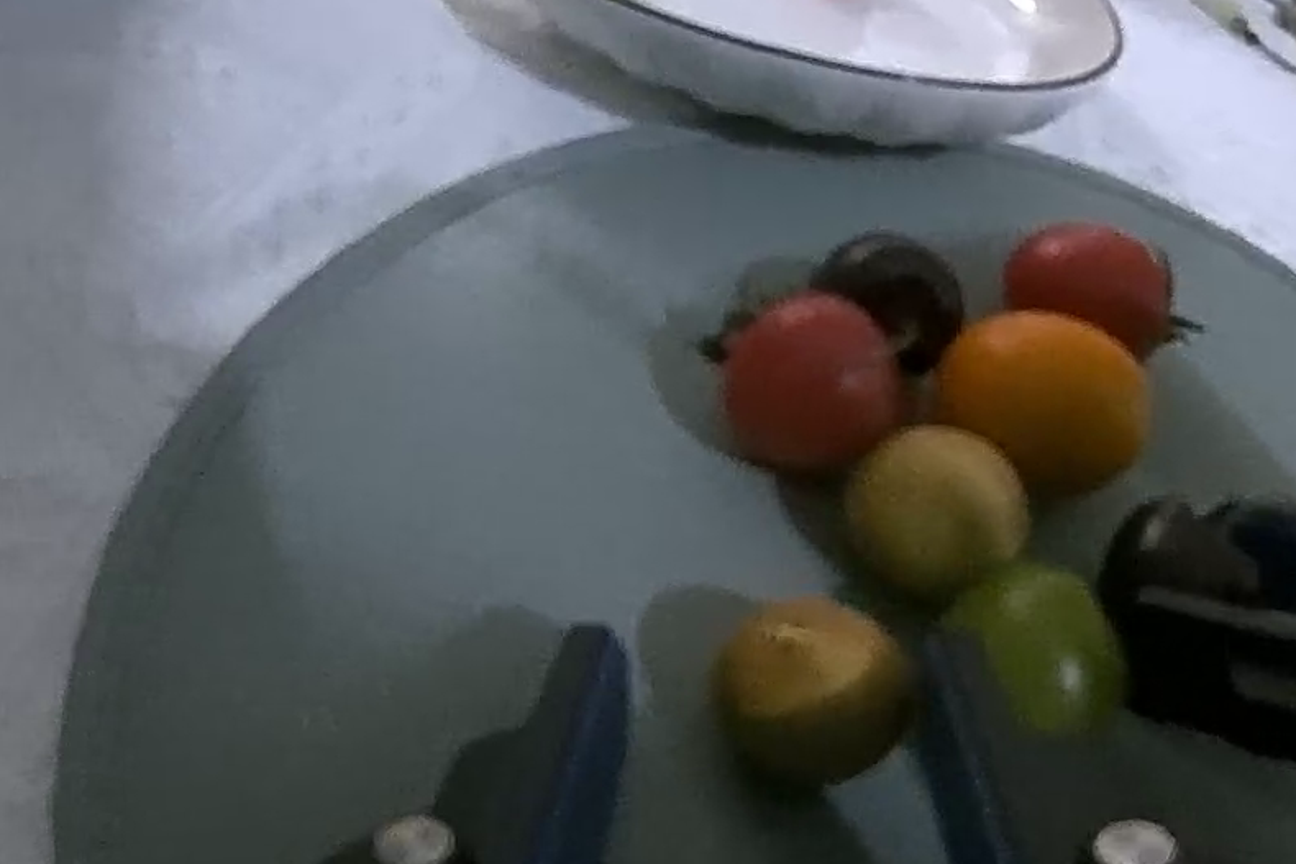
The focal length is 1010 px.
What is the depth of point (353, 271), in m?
0.171
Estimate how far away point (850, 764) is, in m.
0.121
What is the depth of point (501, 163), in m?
0.202
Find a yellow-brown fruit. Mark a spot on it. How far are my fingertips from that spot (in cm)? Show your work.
Where the fingertips would meet: at (760, 669), depth ≈ 13.1 cm
Yellow-brown fruit: at (812, 689), depth ≈ 11.8 cm
Ahead = object depth − fingertip depth = 11.8 − 13.1 = -1.3 cm
Right of the fingertips ≈ 0.6 cm
Down from the fingertips ≈ -0.1 cm
Total distance = √(ahead² + right² + down²) = √((-1.3)² + 0.6² + (-0.1)²) = 1.4 cm
